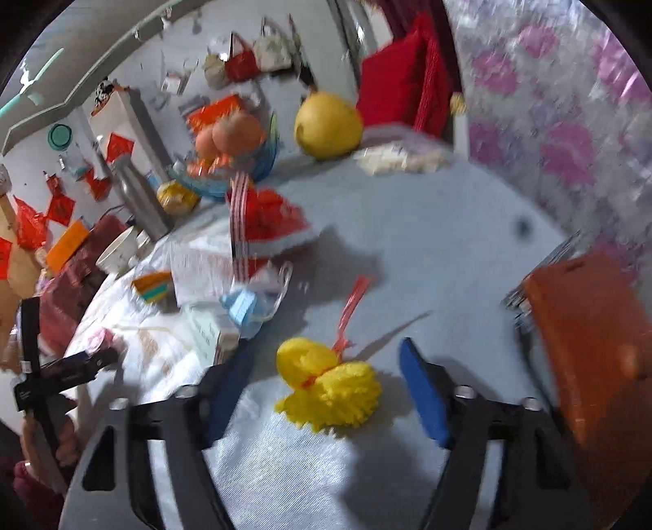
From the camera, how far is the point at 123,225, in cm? 142.2 cm
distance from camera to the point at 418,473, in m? 0.085 m
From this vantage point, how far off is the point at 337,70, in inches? 58.9 in
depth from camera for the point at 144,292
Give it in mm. 219 mm
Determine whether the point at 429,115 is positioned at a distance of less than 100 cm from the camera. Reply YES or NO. YES
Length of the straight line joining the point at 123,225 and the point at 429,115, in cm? 205.4 cm
